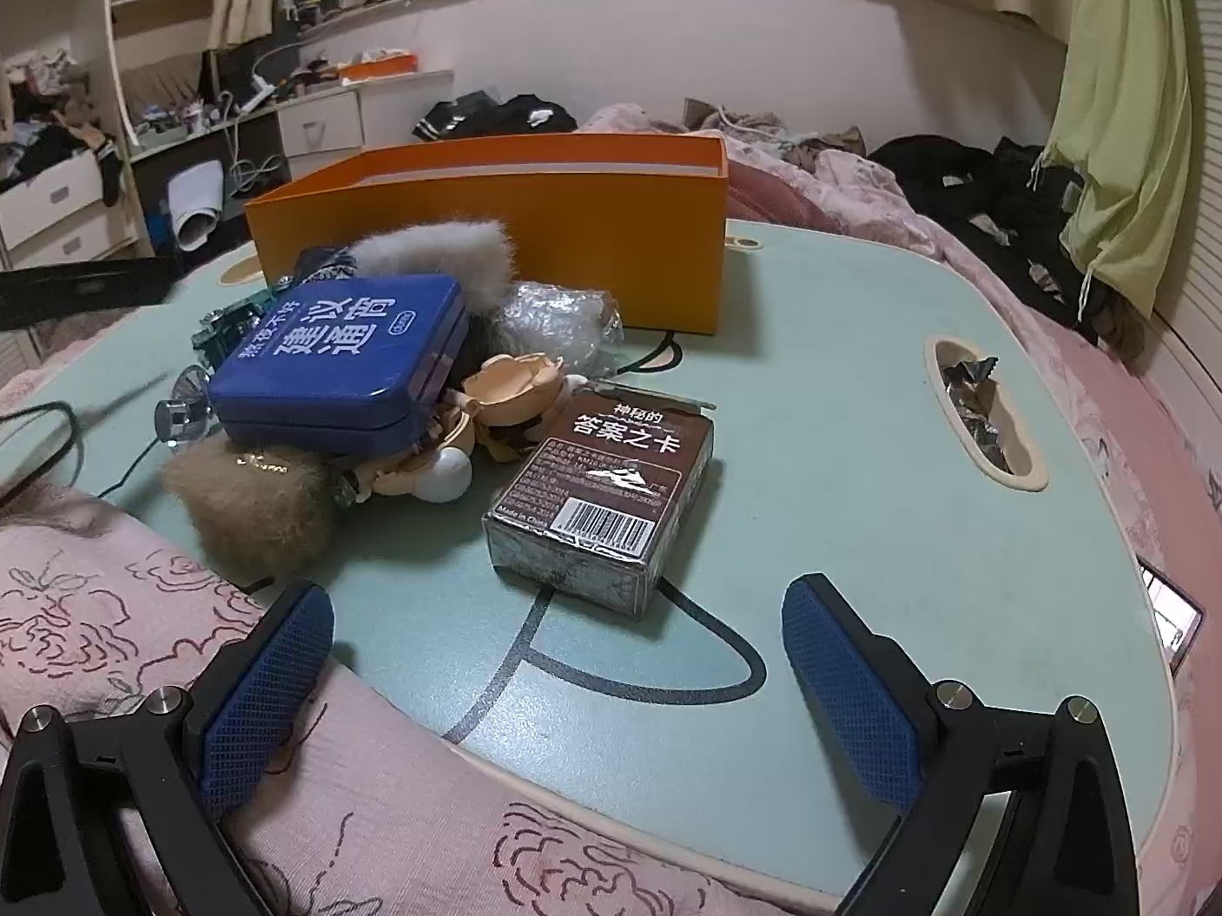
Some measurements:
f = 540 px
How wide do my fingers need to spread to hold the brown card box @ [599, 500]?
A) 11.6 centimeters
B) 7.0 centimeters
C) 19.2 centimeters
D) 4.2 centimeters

D) 4.2 centimeters

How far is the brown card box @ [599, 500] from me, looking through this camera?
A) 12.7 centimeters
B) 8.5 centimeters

A) 12.7 centimeters

